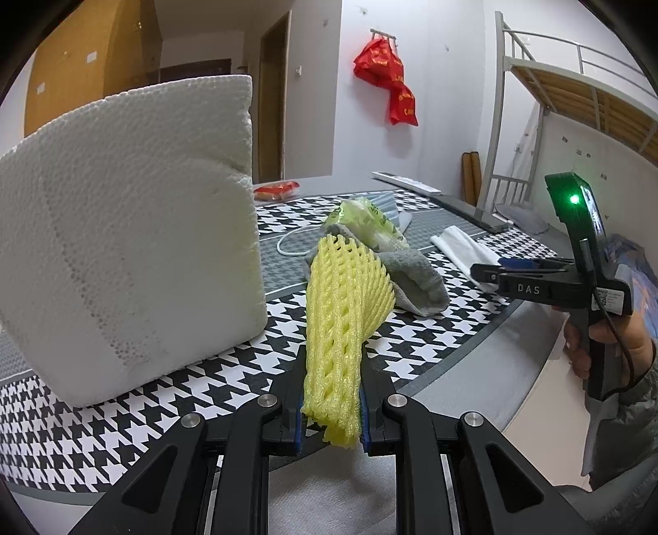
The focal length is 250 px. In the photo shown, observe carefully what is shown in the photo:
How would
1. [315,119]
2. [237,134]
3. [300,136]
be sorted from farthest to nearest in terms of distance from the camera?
[300,136] → [315,119] → [237,134]

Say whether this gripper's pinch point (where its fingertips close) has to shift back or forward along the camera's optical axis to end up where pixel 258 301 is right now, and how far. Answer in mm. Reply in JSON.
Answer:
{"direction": "forward", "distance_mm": 24}

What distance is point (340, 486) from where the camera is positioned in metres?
0.094

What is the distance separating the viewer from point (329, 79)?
43.65 inches

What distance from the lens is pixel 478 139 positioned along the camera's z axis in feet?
6.003

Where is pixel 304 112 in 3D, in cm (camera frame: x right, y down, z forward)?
(-18.2, -120.5, 144.4)

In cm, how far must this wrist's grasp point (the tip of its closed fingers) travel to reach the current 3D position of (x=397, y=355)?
5.8

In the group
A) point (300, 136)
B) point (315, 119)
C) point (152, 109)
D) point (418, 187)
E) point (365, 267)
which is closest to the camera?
point (152, 109)

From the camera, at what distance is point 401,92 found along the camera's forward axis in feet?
3.867

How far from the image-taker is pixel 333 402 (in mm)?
84

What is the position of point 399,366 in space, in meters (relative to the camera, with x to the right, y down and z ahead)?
(0.045, 0.052, 0.157)

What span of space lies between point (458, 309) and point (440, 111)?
6.547 ft

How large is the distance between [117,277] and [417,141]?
75.74 inches

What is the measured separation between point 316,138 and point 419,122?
75.6cm

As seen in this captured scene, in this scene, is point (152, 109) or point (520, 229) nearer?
point (152, 109)

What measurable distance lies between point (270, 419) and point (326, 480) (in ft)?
0.200

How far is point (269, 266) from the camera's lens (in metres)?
0.247

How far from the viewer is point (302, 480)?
0.315ft

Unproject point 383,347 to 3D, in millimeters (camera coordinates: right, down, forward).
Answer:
(37, 42, 170)

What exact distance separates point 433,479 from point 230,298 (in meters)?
0.133

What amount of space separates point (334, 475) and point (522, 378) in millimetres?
151

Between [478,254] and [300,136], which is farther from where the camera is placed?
[300,136]

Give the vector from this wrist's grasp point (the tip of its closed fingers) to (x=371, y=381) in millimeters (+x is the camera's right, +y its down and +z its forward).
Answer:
(15, 0, -42)

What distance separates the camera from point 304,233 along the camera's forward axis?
312 mm

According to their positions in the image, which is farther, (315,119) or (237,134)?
(315,119)

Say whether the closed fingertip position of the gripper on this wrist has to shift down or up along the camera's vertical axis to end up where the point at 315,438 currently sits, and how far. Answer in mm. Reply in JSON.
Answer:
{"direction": "down", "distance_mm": 45}

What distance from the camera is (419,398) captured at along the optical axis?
137mm
